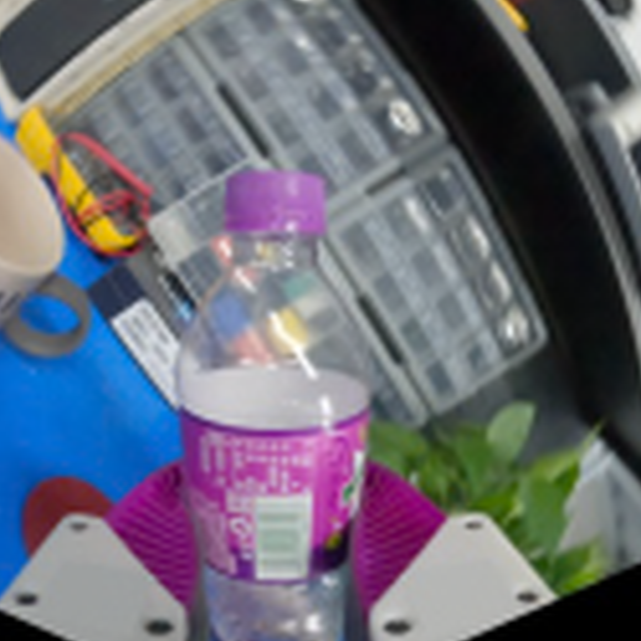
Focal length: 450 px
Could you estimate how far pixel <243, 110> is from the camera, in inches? Roughly 17.4 inches.
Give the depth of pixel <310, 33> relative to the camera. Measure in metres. That's 0.419 metres.
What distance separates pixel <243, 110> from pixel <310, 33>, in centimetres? 11.7 centimetres or so.
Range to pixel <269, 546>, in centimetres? 11.2 centimetres.
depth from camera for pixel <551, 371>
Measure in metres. The camera is 0.735 metres from pixel <551, 371>.
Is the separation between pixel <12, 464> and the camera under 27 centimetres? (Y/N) Y
